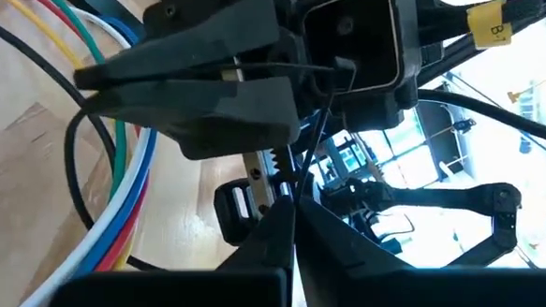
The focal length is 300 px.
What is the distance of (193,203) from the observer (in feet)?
0.84

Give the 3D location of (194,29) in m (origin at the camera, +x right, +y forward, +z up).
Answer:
(-0.026, 0.100, 0.041)

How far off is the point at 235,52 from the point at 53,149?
0.12 metres

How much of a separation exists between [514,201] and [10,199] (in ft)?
2.24

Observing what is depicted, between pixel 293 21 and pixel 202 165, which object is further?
pixel 202 165

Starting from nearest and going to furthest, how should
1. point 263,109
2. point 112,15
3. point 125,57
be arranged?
1. point 125,57
2. point 263,109
3. point 112,15

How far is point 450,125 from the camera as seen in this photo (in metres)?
3.63

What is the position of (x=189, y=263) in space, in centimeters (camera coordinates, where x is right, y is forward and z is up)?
(-5.9, 21.3, -7.8)

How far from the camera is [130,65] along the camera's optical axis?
0.08m

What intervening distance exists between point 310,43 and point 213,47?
0.07 metres

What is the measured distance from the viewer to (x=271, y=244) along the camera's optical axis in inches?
2.67

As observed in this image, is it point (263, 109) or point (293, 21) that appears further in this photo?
point (293, 21)

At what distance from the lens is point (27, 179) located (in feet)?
0.46

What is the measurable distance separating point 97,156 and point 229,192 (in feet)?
0.29

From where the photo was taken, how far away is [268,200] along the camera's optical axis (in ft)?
0.52

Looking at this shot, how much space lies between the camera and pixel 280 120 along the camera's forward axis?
0.427 ft

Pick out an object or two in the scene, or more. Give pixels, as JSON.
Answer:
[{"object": "yellow tag", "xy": [490, 25]}]

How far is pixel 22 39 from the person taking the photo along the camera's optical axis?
17.9 cm
